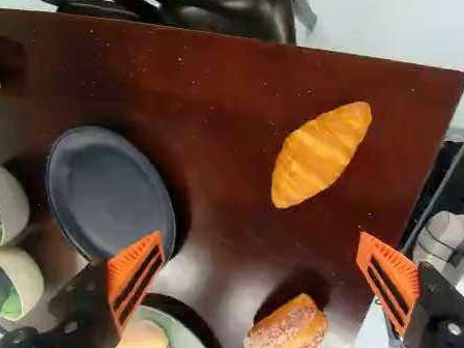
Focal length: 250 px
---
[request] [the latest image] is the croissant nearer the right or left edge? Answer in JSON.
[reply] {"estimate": "right"}
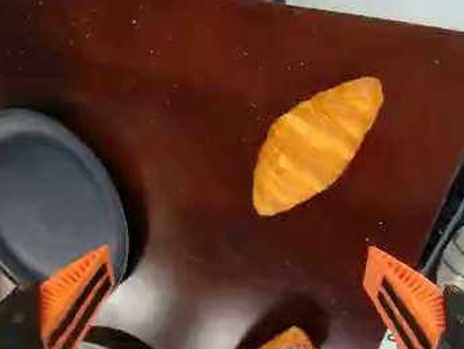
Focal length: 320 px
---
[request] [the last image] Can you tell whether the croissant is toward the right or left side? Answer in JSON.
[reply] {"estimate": "right"}
